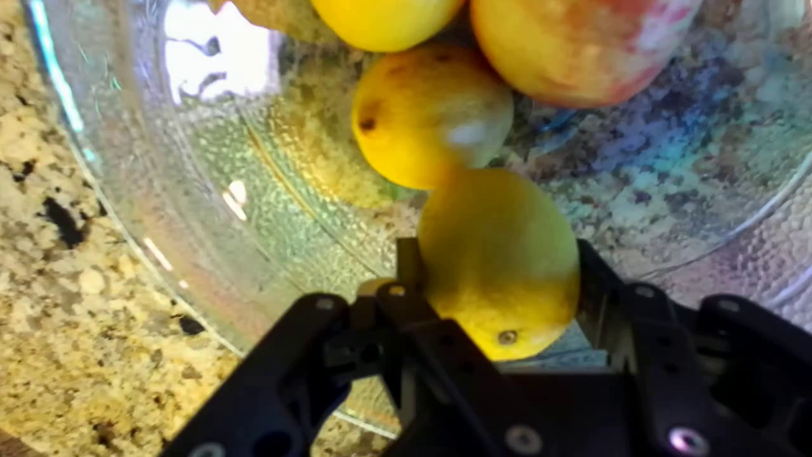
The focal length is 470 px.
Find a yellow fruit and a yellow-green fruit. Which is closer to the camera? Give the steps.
Yellow fruit: at (418, 127), depth ≈ 16.5 cm
Yellow-green fruit: at (508, 317), depth ≈ 13.8 cm
Compare the depths: 13.8 < 16.5
Closer to the camera: yellow-green fruit
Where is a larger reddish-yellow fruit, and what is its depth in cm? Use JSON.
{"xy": [578, 44], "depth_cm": 13.6}
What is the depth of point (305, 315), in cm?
11.1
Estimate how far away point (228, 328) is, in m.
0.170
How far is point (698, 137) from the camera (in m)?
0.219
